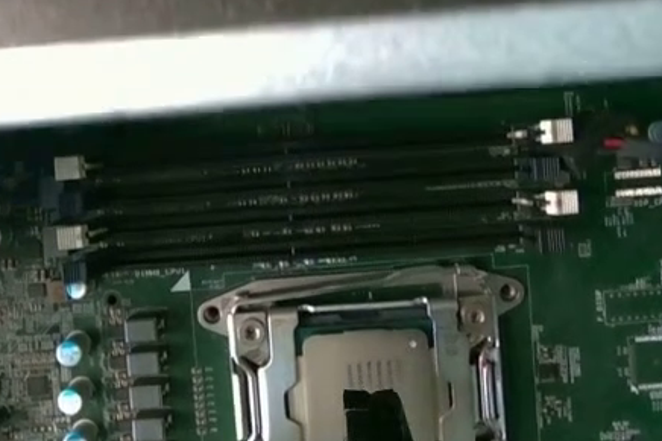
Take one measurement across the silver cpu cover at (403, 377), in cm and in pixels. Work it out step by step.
Actual size: about 8.2 cm
Opposite edges: (236, 385), (501, 373)
Size in pixels = sqrt((501 - 236)^2 + (385 - 373)^2) = 265 px
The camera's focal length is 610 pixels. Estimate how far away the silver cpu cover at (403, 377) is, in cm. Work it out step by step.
Depth = focal length * actual size / size in pixels = 610 * 8.2 / 265 = 18.9 cm
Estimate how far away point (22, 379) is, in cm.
19.3
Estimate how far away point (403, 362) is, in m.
0.182
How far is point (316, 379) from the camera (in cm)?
18.3
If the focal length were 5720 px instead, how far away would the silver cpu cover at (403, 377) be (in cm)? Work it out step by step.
Depth = focal length * actual size / size in pixels = 5720 * 8.2 / 265 = 177.0 cm
